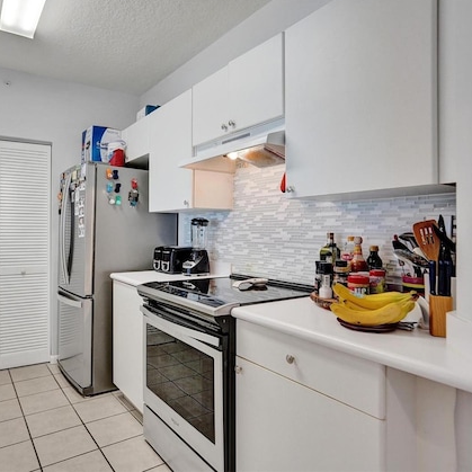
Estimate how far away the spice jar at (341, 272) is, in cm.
156.4
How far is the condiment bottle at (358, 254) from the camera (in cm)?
156.5
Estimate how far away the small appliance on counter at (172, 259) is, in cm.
268.0
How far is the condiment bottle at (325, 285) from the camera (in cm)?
153.9
